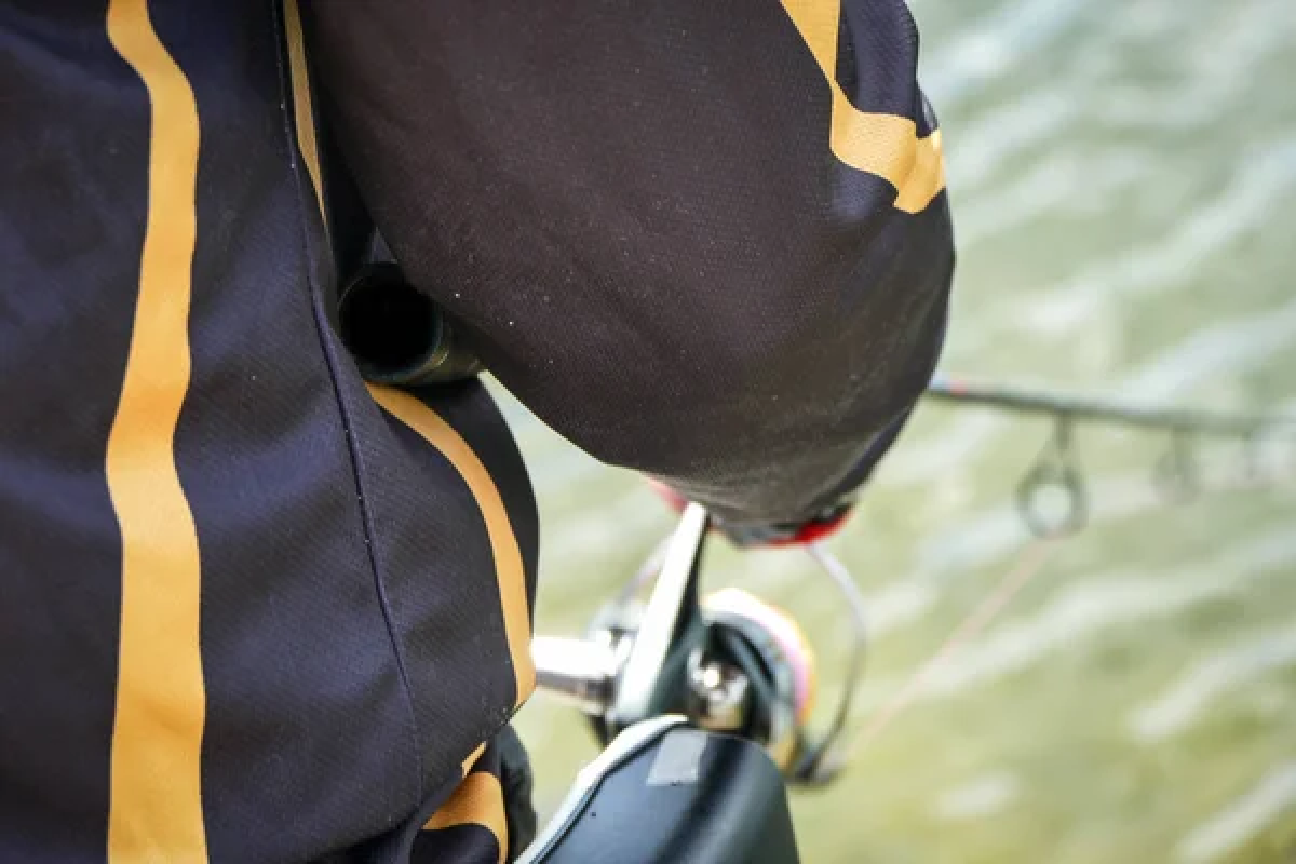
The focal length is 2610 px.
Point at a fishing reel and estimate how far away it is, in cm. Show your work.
Pixel: (705, 662)
Edge pixels: (536, 640), (852, 692)
Span in the image = sqrt((852 - 536)^2 + (692 - 640)^2) = 320 px
Actual span ≈ 12.0 cm
Depth = focal length * actual span / span in the image = 2610 * 12.0 / 320 = 97.9 cm
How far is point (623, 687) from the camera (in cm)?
92.5
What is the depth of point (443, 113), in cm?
67.7
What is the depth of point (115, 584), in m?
0.672
